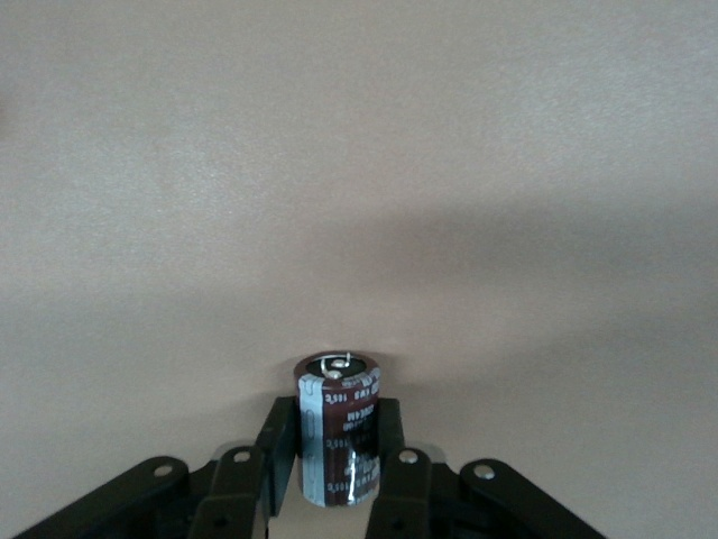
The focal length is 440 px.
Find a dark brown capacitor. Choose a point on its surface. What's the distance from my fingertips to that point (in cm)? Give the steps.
Where the fingertips would meet: at (335, 438), depth ≈ 16.4 cm
Dark brown capacitor: at (337, 428), depth ≈ 14.3 cm
Ahead = object depth − fingertip depth = 14.3 − 16.4 = -2.1 cm
Right of the fingertips ≈ 0.2 cm
Down from the fingertips ≈ -1.1 cm
Distance = √(ahead² + right² + down²) = √((-2.1)² + 0.2² + (-1.1)²) = 2.4 cm
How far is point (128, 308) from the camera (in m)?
0.168
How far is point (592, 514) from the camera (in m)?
0.180
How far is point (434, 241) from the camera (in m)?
0.164
